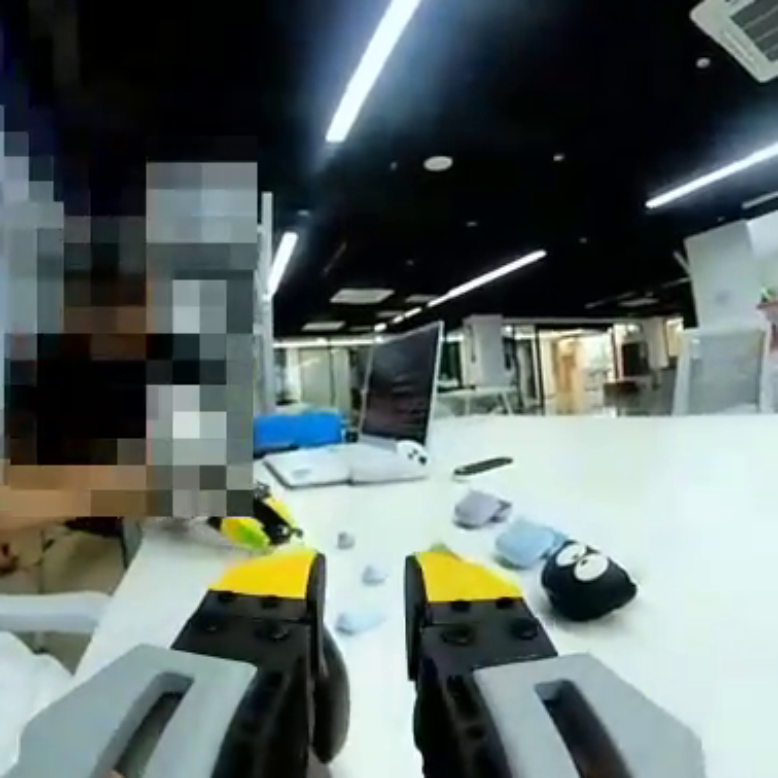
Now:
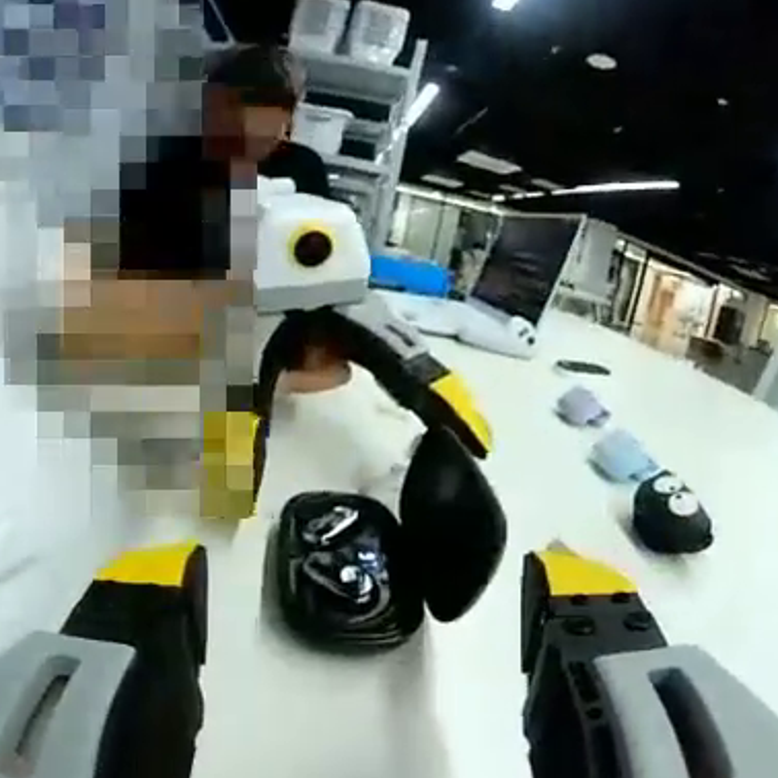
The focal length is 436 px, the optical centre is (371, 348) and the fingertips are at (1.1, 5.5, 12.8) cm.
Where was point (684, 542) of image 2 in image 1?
[604, 603]
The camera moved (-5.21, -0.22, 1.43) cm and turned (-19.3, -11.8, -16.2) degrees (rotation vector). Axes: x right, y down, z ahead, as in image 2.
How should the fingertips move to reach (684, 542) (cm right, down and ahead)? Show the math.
Same point in image 1: (604, 603)
Lens distortion: too large to triangulate
Estimated depth: about 19.2 cm
Right of the camera: about 18.8 cm
Down from the camera: about 11.6 cm
Offset = (right, down, depth) - fingertips = (18.8, 11.6, 19.2) - (1.1, 5.5, 12.8) = (17.7, 6.1, 6.4) cm
Between the fingers? no
